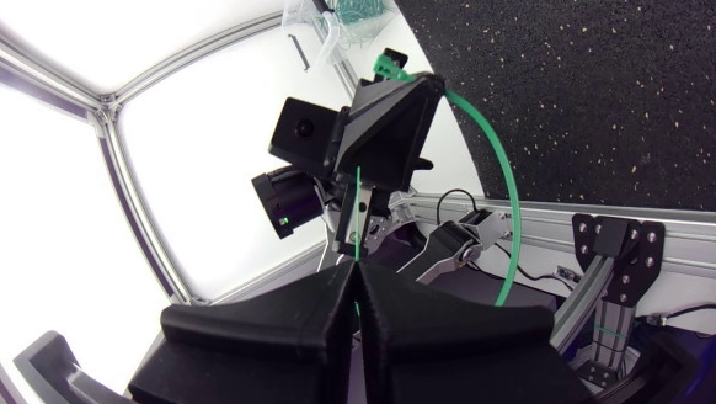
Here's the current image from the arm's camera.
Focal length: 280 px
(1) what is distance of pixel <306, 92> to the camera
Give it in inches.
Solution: 31.4 inches.
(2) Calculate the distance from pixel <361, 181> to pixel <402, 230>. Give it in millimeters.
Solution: 916 millimeters.
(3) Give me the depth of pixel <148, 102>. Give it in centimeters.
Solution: 63.7 centimeters.
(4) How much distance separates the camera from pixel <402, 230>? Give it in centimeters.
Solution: 106.9 centimeters.
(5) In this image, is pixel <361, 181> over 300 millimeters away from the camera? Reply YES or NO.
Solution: NO.
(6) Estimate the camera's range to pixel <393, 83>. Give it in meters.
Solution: 0.133 meters.
